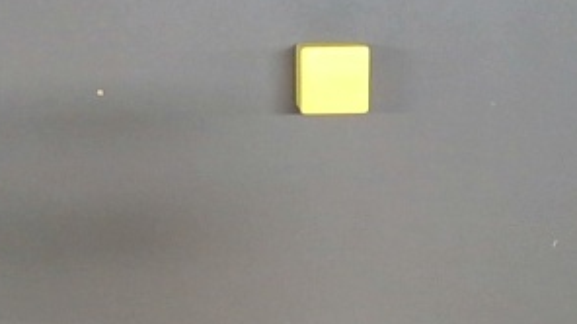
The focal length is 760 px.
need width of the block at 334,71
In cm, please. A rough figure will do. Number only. 5
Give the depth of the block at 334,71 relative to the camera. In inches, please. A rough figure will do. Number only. 22
